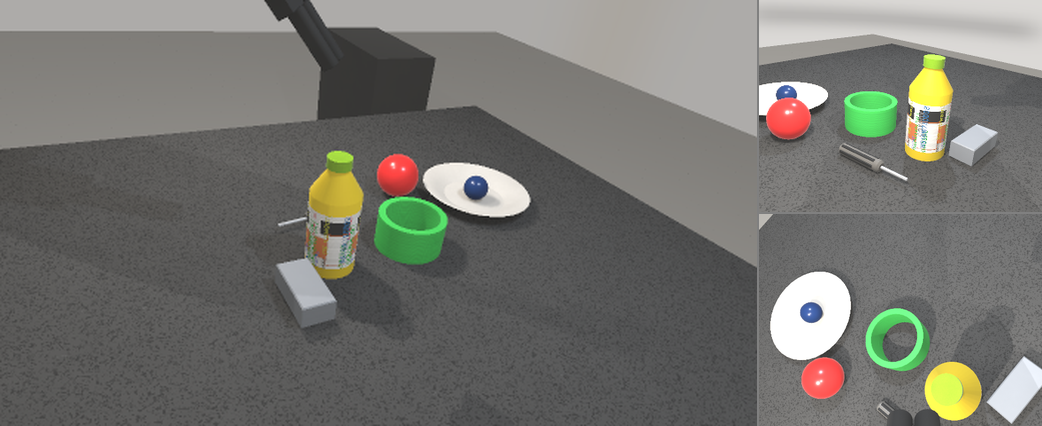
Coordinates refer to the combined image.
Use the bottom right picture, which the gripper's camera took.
Which of the bottle located at column 953, row 390 and the block located at column 1018, row 389 is the camera farther from? Answer: block
Does the plate located at column 819, row 332 lie farther from the camera than the spot at pixel column 979, row 414? (Y/N) Answer: Y
Give me the depth of the ball located at column 823, row 377. In cm, please. A rough figure will do. Leave out the unit. Answer: 38
Is the spot at pixel column 867, row 252 more remote from the camera than the spot at pixel column 884, row 387? (Y/N) Answer: Y
Does the spot at pixel column 1024, row 316 fall at a range of less than 84 cm from the camera? (Y/N) Answer: Y
Tell me the distance from the viewpoint to the spot at pixel column 872, row 377. In cm, please. A rough figure will do. Leave out the unit. Answer: 42
Estimate the distance from the camera to the spot at pixel column 780, row 325. In cm, please. A rough figure will do. Leave out the unit. Answer: 50
What depth does the camera see the spot at pixel column 827, row 240 at, in cm? A rough figure will do. Leave out the unit. Answer: 54
